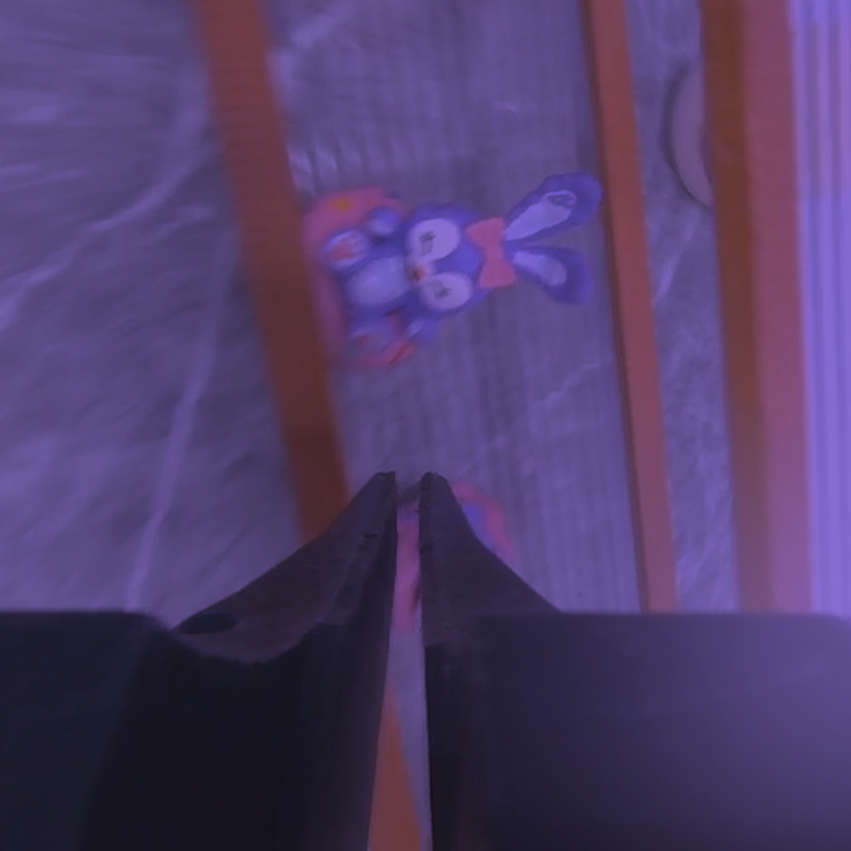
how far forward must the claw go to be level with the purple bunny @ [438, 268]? 9.8cm.
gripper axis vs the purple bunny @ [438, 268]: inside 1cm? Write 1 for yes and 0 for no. 0
